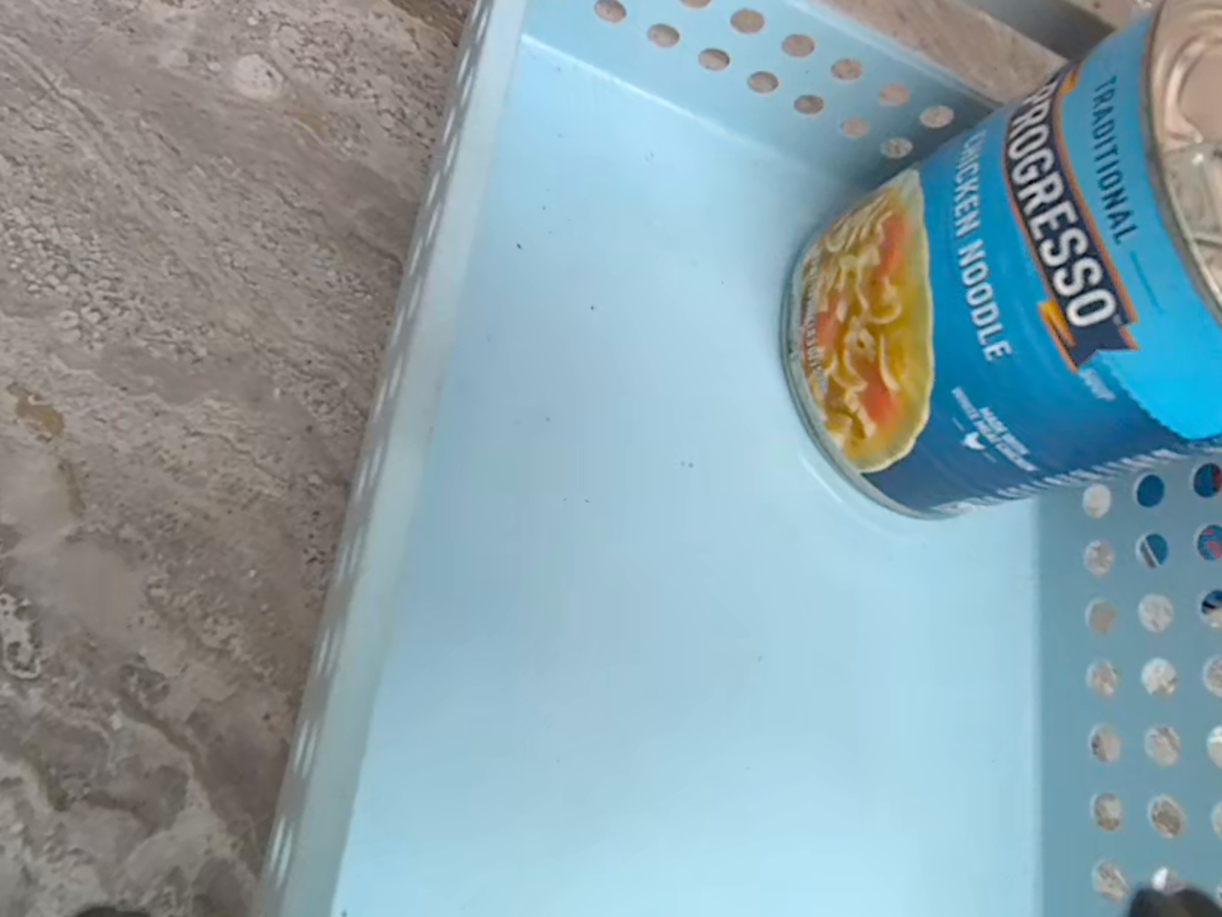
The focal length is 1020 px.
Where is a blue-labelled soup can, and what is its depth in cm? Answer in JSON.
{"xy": [1144, 276], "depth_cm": 17.7}
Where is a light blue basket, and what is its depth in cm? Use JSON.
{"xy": [700, 869], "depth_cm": 21.7}
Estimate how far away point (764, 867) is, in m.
0.22
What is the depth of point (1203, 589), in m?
0.24
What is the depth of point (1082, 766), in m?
0.26
